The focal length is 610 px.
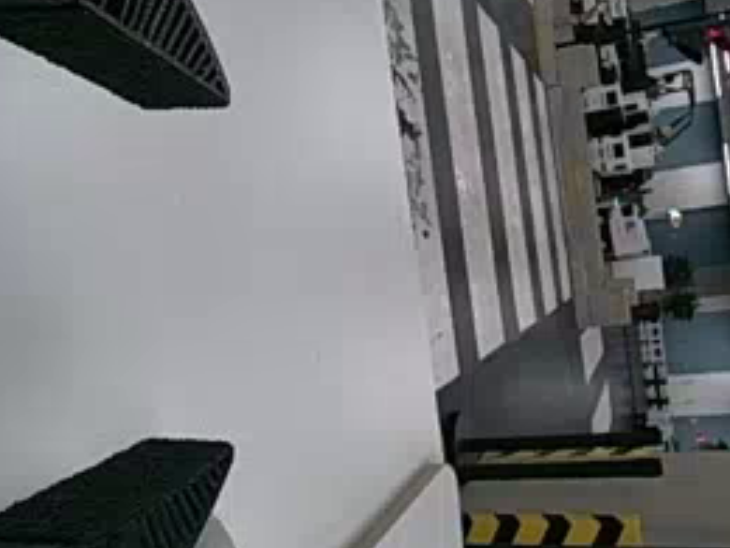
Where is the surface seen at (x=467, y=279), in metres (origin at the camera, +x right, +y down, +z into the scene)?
(0.538, 0.029, 3.138)

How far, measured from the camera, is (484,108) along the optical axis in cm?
384.4

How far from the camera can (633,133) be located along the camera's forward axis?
854.5cm

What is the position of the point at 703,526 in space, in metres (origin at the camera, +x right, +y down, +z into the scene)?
(1.154, 0.869, 1.941)

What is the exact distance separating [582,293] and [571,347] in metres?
0.832

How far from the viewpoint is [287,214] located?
442mm

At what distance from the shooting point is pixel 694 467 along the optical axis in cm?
236.7

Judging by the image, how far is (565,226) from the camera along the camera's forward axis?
625.5 centimetres

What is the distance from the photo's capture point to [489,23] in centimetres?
427.4

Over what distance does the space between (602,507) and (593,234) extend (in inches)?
217.22

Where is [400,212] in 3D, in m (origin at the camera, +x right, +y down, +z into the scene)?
(0.037, -0.062, 0.613)

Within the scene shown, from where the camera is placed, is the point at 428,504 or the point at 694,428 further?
the point at 694,428

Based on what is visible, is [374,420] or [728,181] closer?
[374,420]

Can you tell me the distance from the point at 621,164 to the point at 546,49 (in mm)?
3166

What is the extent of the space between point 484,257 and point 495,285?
23.3 cm

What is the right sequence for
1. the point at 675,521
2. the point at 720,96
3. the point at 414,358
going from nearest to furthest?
the point at 414,358
the point at 675,521
the point at 720,96

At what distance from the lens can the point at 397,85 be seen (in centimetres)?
260.0

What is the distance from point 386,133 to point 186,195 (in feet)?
0.971

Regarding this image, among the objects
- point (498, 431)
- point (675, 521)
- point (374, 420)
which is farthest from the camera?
point (498, 431)

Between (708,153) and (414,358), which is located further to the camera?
(708,153)

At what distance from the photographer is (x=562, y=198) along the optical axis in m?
6.316

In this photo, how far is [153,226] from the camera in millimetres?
334

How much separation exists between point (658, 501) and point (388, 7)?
2.276 meters
